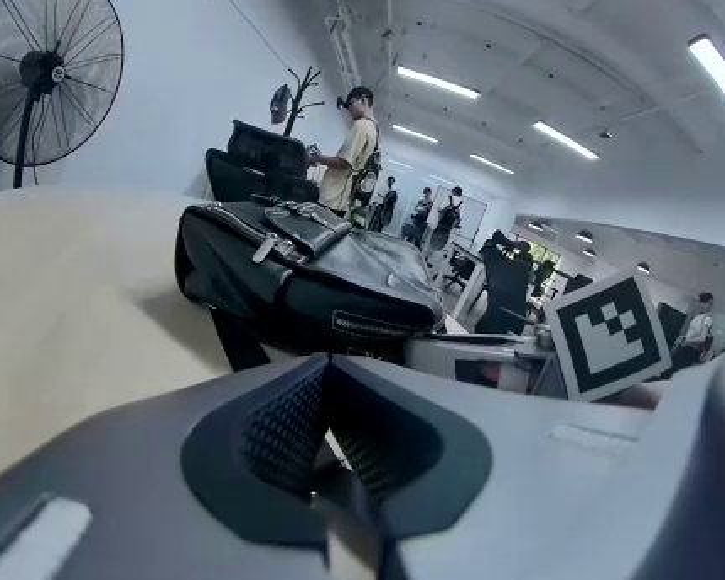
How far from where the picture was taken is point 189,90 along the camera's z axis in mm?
1179

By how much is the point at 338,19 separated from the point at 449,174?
147.80 inches

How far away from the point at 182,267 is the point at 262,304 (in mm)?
117

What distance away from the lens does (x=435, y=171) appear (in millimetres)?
4881

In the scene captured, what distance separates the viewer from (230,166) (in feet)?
2.674

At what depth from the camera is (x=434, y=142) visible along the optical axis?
4602 mm

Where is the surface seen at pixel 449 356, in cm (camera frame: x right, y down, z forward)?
(7.3, 5.7, 21.7)

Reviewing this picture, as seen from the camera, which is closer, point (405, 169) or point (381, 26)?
point (381, 26)

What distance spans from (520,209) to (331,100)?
14.573 ft

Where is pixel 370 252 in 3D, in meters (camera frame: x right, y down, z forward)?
(0.012, -0.057, 0.383)

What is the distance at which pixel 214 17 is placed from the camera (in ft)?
3.195

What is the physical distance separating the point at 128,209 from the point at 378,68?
4.537 m

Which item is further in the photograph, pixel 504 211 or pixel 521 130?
pixel 504 211

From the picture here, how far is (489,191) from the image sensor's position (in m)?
5.072

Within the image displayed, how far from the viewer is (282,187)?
2.878 feet

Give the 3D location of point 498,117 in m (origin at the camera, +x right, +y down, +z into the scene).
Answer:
(2.600, -2.987, 3.766)

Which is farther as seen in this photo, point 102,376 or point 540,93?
point 540,93

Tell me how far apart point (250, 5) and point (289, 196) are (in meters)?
2.064

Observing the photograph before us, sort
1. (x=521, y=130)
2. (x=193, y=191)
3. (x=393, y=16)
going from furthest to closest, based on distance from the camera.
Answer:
1. (x=521, y=130)
2. (x=393, y=16)
3. (x=193, y=191)

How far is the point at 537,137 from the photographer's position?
385.3cm

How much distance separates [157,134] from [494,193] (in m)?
5.902

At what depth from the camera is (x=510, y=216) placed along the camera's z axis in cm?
504.8

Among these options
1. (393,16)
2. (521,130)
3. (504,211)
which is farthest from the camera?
(504,211)
